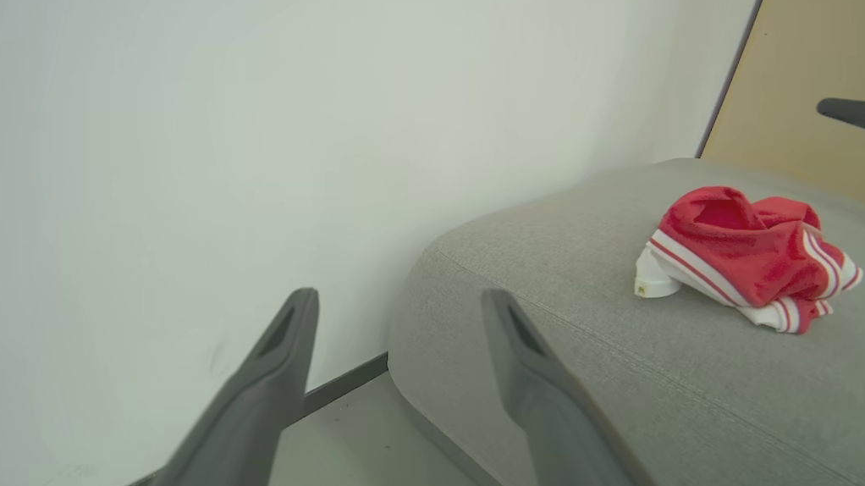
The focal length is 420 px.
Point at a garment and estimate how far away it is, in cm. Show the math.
Location: (741, 248)
Edges: (654, 232), (857, 283)
Size in the image = sqrt((857 - 654)**2 + (283 - 232)**2) = 209 px
Physical size ~ 18.7 cm
Depth = focal length * physical size / size in the image = 420 * 18.7 / 209 = 37.6 cm
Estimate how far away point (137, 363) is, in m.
0.44
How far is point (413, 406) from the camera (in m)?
0.56
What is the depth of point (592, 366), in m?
0.37
